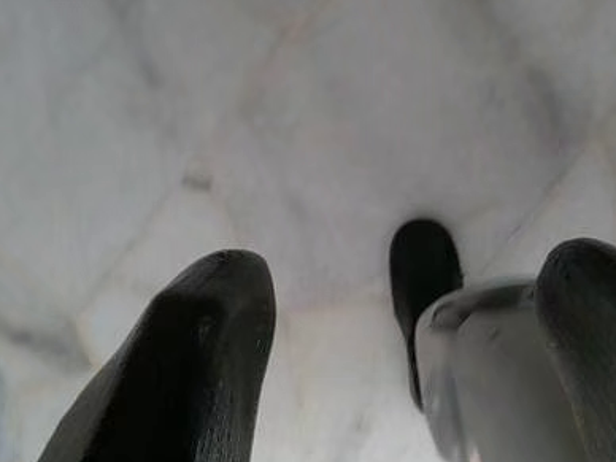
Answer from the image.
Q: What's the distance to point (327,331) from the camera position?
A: 67.6 cm
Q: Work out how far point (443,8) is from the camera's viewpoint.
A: 64.9 cm
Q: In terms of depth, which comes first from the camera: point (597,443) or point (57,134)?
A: Point (597,443)
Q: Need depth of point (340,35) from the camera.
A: 66.9 cm
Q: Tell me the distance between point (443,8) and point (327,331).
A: 35.1 cm
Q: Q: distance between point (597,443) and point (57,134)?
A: 72.6 cm
